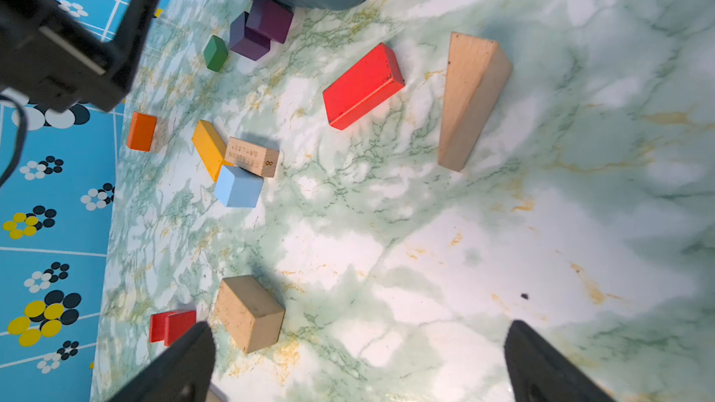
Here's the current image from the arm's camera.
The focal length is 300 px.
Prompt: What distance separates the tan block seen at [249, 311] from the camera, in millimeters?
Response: 229

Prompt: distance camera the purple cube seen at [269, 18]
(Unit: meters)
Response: 0.279

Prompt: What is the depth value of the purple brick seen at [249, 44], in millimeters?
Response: 303

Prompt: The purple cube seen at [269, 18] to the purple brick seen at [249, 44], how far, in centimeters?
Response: 3.9

